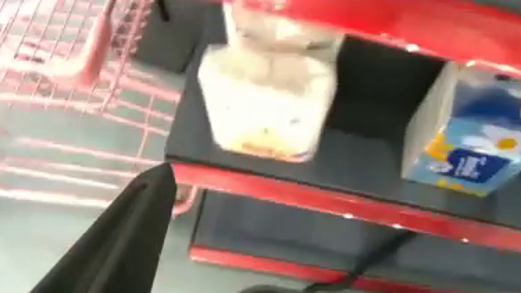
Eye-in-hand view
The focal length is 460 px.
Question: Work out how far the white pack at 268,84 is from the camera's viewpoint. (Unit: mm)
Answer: It's 545mm away.

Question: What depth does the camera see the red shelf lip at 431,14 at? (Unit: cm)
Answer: Around 28.5cm.

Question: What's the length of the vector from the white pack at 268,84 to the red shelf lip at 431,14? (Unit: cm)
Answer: Around 29.1cm.

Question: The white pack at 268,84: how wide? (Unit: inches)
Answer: I'd say 6.2in.

